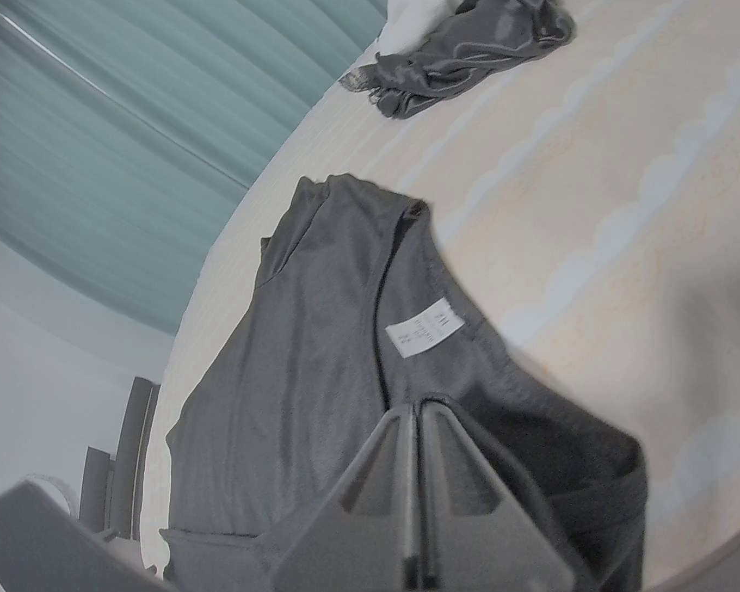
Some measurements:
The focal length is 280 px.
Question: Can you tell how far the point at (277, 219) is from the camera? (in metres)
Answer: 0.471 metres

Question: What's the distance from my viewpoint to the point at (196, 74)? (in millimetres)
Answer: 1046 millimetres

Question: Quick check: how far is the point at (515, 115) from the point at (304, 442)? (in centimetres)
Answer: 25.6 centimetres

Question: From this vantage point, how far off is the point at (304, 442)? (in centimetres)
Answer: 17.8 centimetres

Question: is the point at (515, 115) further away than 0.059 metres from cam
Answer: yes

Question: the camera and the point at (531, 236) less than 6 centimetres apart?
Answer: no

